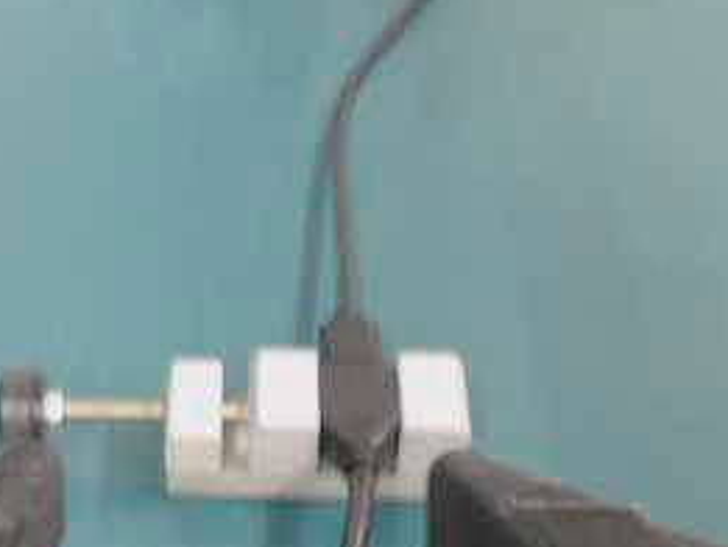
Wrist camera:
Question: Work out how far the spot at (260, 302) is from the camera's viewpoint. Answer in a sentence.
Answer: The camera is 41.8 cm from the spot at (260, 302).

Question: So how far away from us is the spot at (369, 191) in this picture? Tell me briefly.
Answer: Approximately 45.6 cm.

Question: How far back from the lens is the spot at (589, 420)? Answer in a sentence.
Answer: The spot at (589, 420) sits about 39.3 cm away.

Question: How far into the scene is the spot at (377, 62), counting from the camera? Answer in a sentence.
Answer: It's about 50.6 cm away.

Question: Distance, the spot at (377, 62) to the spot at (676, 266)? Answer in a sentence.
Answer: My estimate is 11.4 cm.

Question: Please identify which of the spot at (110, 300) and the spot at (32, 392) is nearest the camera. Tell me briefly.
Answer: The spot at (32, 392), by the look of it.

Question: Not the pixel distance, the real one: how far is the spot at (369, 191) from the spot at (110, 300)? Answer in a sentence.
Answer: It comes to 7.8 cm.

